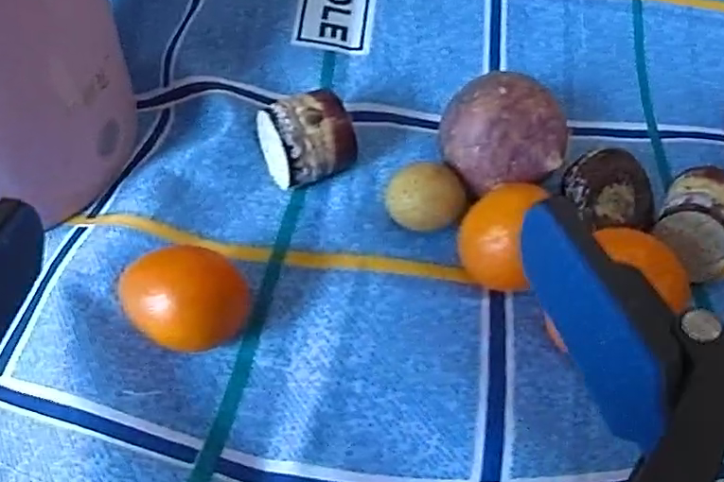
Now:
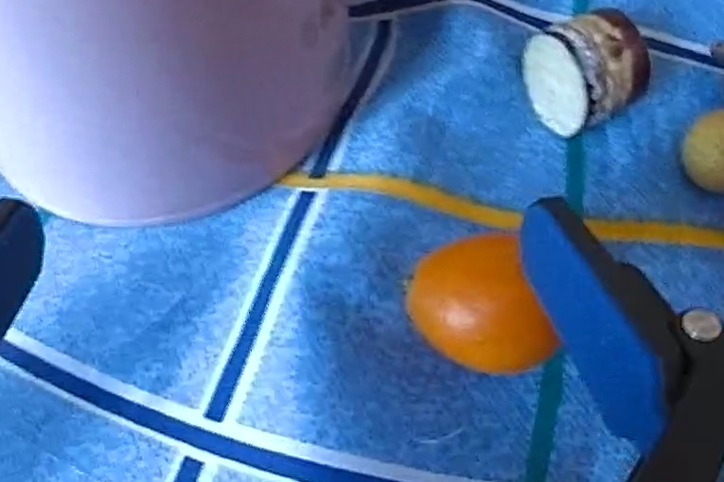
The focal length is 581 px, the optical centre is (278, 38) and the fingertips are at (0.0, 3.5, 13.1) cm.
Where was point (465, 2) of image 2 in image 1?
[219, 91]
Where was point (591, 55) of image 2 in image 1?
[289, 122]
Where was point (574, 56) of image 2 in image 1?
[276, 124]
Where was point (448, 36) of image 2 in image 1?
[204, 117]
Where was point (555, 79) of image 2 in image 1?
[272, 145]
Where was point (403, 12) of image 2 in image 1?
[178, 102]
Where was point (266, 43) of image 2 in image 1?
[43, 116]
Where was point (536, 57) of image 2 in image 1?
[263, 129]
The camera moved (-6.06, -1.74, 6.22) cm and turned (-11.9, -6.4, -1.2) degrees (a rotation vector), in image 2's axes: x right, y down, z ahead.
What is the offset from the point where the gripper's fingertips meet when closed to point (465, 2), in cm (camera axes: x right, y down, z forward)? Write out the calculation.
Same point in image 1: (219, 91)
Lens distortion: small
Corrected for the turn = (219, 91) rotated by (11.9, 6.4, 1.2) degrees = (284, -31)
Parallax in x = 284 - 465 = -181 px
Pixels from centre = 284 - 278 = 6 px
Depth = (focal length * move right - pixels from centre * move ahead) / parallax = (581 * (-6.06) - 6 * 6.22) / (-181) = (-3520.86 - 37.32) / (-181) = -3558.18 / (-181) = 19.7 cm
Right of the camera ≈ 6.6 cm
Down from the camera ≈ -1.3 cm
Offset = (right, down, depth) - fingertips = (6.6, -1.3, 19.7) - (0.0, 3.5, 13.1) = (6.6, -4.8, 6.6) cm
Would the fingertips close on that exact spot? no
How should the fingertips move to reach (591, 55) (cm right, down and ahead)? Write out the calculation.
Same point in image 1: (289, 122)
Lens distortion: too large to triangulate
Depth ≈ 14.7 cm
Right of the camera ≈ 8.8 cm
Down from the camera ≈ 0.5 cm
Offset = (right, down, depth) - fingertips = (8.8, 0.5, 14.7) - (0.0, 3.5, 13.1) = (8.8, -3.0, 1.6) cm
Would the fingertips close on that exact spot? no
